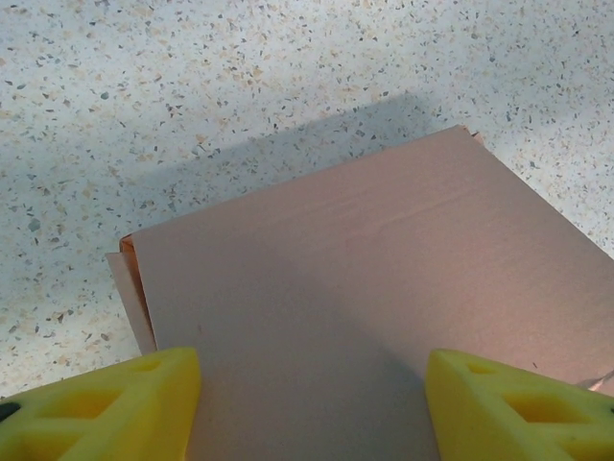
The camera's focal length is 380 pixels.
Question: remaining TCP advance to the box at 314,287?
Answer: ~25 mm

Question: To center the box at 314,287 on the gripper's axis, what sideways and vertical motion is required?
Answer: right by 0 mm, up by 7 mm

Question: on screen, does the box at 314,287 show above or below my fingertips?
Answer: above

